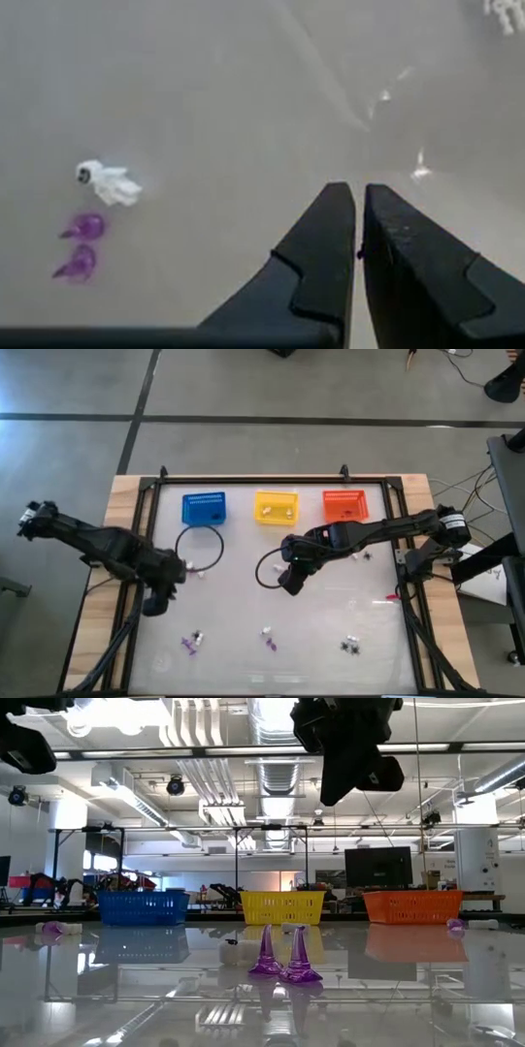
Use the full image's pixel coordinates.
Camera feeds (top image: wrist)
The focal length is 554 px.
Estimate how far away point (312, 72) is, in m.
0.252
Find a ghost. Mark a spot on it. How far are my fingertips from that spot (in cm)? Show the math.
Where the fingertips would meet: pixel (367, 217), depth ≈ 10.9 cm
Ghost: pixel (111, 180), depth ≈ 27.9 cm
Ahead = object depth - fingertip depth = 27.9 - 10.9 = 17.0 cm
Right of the fingertips ≈ -11.3 cm
Down from the fingertips ≈ 1.1 cm
Distance = sqrt(ahead^2 + right^2 + down^2) = sqrt(17.0^2 + (-11.3)^2 + 1.1^2) = 20.4 cm
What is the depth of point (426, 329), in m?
0.071
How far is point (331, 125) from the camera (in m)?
0.252
